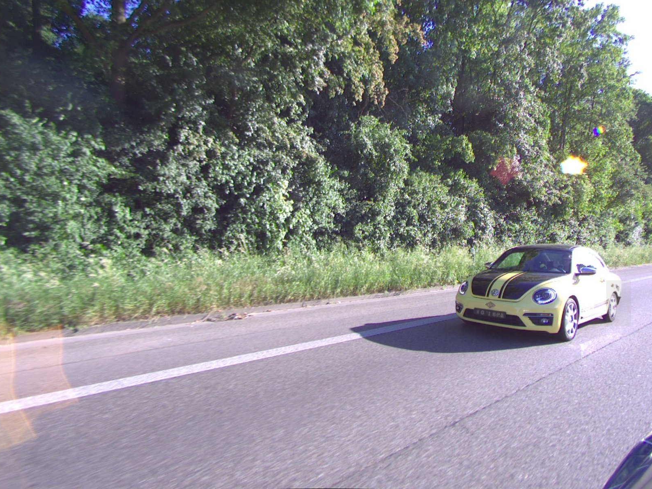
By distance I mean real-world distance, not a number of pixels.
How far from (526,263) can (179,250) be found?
8.66 meters

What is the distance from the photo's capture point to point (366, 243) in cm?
1554

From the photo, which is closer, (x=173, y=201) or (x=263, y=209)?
(x=173, y=201)

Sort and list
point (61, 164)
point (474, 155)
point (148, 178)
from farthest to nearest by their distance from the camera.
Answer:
point (474, 155) → point (148, 178) → point (61, 164)

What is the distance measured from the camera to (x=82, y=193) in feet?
32.8

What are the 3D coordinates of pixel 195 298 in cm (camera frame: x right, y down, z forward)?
(-255, 101, 793)

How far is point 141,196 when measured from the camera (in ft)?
36.6

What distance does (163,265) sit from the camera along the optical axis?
9420mm

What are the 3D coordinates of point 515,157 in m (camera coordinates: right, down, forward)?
(10.74, -4.72, 22.79)

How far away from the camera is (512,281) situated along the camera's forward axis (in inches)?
263

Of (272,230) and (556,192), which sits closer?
(272,230)

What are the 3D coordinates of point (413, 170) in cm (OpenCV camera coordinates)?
(422, -342, 1944)

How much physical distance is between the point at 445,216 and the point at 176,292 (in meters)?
13.7

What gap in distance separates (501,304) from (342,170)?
954 cm

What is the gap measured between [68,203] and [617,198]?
3839 cm

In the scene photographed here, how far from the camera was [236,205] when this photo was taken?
12.3 meters

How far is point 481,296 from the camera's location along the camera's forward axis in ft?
22.6

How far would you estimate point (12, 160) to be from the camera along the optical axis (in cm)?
848

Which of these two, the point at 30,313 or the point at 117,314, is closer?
the point at 30,313

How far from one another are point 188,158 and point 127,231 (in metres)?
3.31

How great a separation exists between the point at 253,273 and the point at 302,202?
14.7 feet

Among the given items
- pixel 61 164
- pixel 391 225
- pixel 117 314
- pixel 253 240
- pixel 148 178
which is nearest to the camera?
pixel 117 314

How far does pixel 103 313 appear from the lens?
22.6 feet
